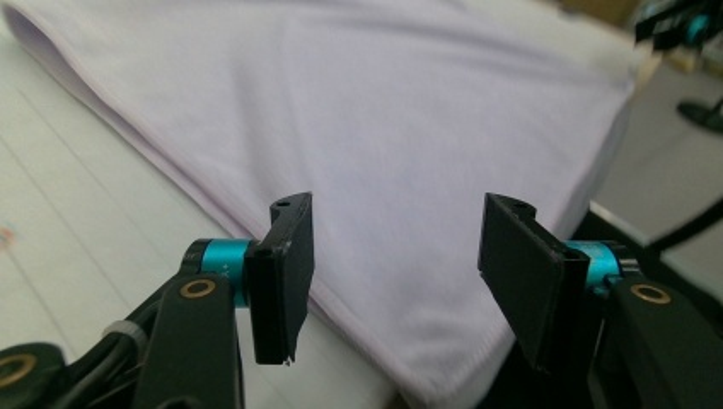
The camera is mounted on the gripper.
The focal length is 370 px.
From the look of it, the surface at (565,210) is 8.5 inches from the camera.
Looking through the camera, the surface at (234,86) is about 9.4 inches away.
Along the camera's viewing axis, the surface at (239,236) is 6.5 inches out.
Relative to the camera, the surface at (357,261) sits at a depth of 6.5 inches.
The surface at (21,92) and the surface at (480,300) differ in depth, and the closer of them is the surface at (480,300).
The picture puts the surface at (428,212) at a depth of 7.6 inches.
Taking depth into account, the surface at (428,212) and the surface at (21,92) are 9.0 inches apart.
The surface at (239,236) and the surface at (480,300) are 4.3 inches apart.
